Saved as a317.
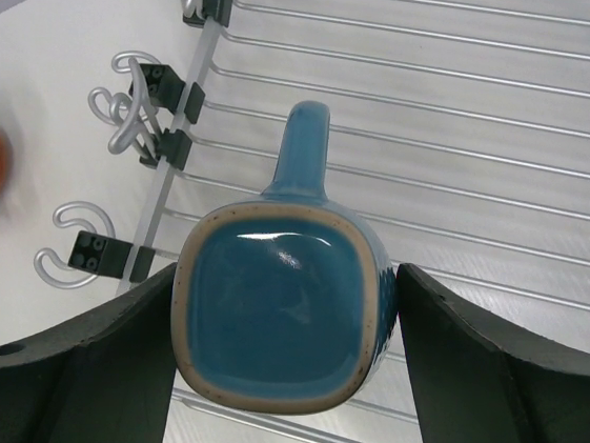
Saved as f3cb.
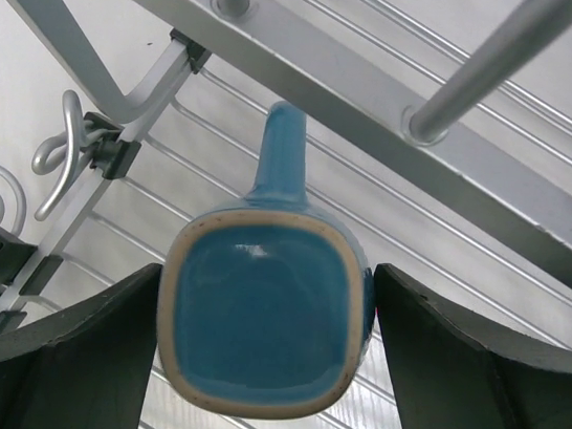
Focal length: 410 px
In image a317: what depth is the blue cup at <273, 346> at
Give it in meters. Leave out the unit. 0.098
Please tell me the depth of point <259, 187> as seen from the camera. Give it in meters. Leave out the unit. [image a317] 0.280
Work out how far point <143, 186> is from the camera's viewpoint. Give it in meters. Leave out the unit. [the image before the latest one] 0.292
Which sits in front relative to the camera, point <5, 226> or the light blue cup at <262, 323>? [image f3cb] light blue cup at <262, 323>
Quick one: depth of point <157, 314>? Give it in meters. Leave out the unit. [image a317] 0.110
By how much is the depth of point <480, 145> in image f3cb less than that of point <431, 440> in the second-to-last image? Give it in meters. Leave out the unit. 0.057
